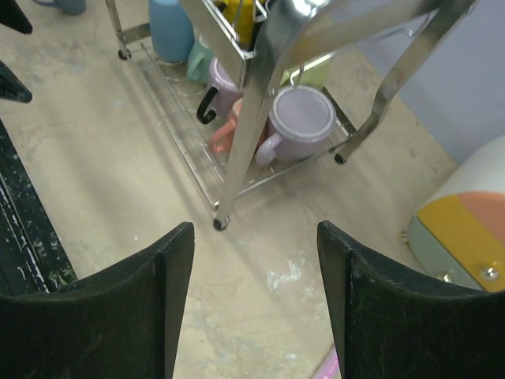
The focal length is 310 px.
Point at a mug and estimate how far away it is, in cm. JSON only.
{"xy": [302, 118], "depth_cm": 45.2}
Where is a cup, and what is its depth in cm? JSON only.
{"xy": [222, 140], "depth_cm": 46.7}
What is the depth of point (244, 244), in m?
0.510
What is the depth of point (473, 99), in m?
0.553
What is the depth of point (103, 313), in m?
0.062
